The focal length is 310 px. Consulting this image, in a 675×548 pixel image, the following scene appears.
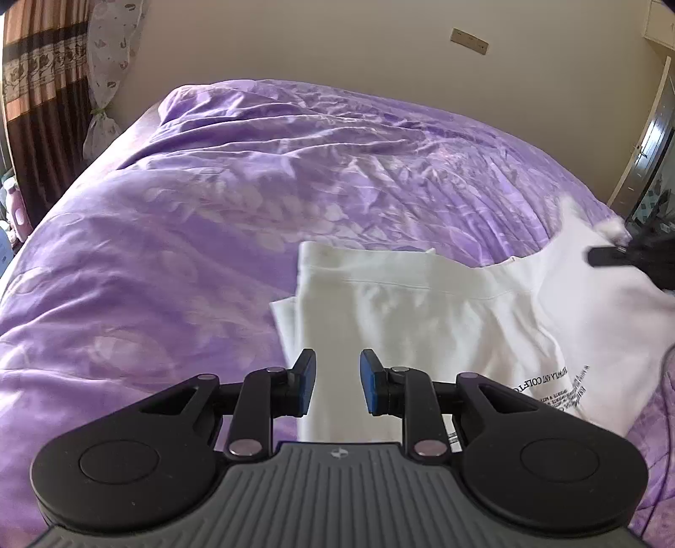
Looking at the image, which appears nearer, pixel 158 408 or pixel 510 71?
pixel 158 408

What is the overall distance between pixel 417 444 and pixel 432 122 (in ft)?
3.40

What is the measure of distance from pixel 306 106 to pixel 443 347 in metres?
0.70

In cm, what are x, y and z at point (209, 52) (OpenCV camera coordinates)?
(-67.7, -119.7, 122.4)

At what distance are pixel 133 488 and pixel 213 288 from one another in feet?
0.88

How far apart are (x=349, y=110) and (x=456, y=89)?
1.22 meters

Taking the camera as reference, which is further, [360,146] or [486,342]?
[360,146]

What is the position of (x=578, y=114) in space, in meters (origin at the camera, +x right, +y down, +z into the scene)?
(1.770, -1.229, 1.559)

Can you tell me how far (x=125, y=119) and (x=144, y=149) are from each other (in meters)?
1.47

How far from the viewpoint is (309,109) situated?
0.69 metres

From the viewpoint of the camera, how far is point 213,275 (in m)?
0.30

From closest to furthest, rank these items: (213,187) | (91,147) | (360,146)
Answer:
(213,187)
(360,146)
(91,147)

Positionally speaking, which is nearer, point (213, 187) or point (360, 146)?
point (213, 187)

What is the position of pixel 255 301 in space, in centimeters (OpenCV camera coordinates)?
(-8.1, 2.1, 30.3)

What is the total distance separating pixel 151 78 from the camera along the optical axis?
1.23 meters

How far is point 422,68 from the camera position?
144.4cm

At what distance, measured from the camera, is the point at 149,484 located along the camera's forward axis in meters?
0.04

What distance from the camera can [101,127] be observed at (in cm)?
114.9

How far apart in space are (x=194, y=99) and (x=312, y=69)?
44.49 inches

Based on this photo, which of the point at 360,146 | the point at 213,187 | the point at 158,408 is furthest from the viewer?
the point at 360,146

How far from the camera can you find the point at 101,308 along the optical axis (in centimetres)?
22.1

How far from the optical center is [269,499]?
4.5cm

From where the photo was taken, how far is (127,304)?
0.776 ft
